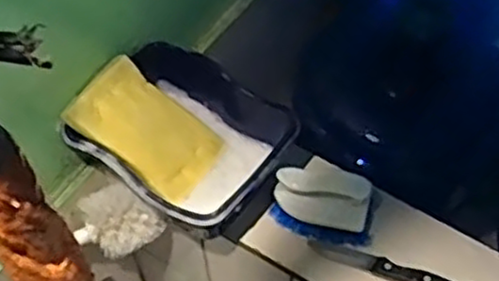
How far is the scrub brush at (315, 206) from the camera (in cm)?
72.2
